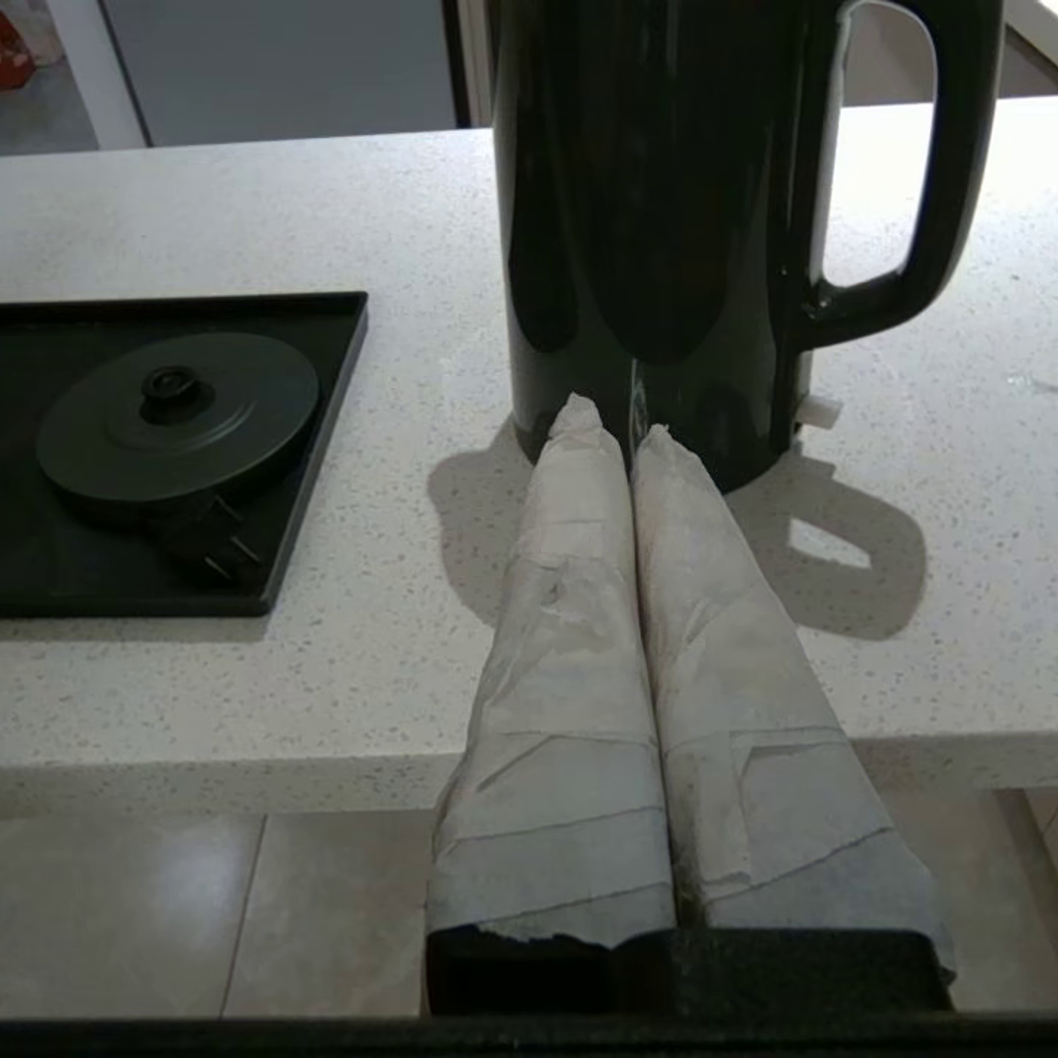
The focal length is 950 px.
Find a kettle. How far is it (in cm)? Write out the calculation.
Position in the image: (659, 221)
Edge pixels: (500, 245), (966, 245)
Apparent span = 966 − 500 = 466 px
Real span ≈ 17.4 cm
Distance = focal length × real span / apparent span = 950 × 17.4 / 466 = 35.5 cm
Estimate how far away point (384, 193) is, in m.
0.685
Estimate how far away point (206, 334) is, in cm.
52.4
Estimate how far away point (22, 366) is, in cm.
54.1
